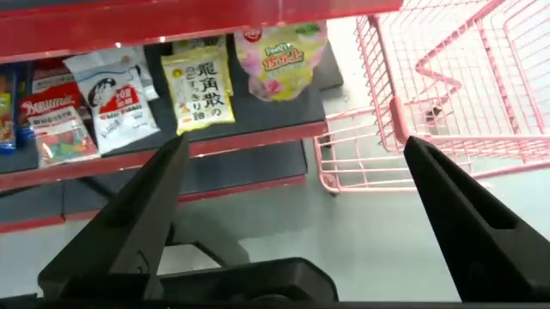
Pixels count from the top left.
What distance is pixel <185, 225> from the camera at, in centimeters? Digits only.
107.5
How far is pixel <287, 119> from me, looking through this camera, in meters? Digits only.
0.666
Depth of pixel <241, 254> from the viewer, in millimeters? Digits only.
1063
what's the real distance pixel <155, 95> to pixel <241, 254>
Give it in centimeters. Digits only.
67.9
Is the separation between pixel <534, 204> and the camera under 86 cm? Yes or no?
No
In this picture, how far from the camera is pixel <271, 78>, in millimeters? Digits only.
587
